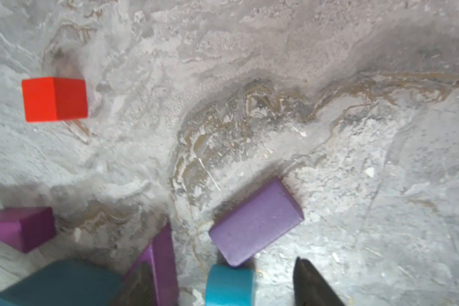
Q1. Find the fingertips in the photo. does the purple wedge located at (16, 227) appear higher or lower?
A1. higher

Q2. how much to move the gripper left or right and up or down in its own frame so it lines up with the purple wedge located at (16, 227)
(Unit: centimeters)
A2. left 17.0 and down 6.8

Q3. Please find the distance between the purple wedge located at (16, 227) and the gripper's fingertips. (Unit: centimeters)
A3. 20.2

